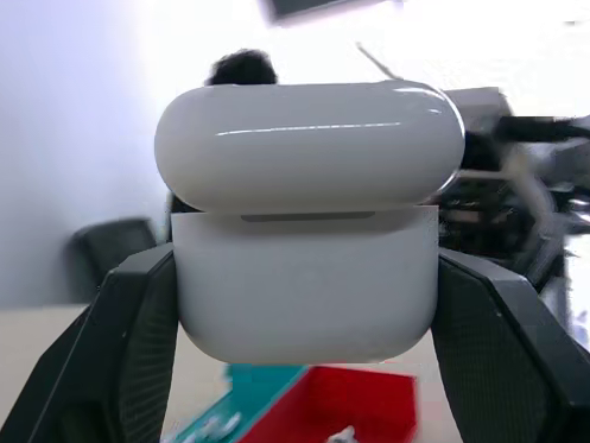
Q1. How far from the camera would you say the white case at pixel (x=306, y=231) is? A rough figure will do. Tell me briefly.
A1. Roughly 0.09 meters from the viewpoint.

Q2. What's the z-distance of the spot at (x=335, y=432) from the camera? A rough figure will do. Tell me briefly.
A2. About 0.33 meters from the camera.

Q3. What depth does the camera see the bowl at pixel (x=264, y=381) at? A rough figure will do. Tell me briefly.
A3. I can't spot any bowl.

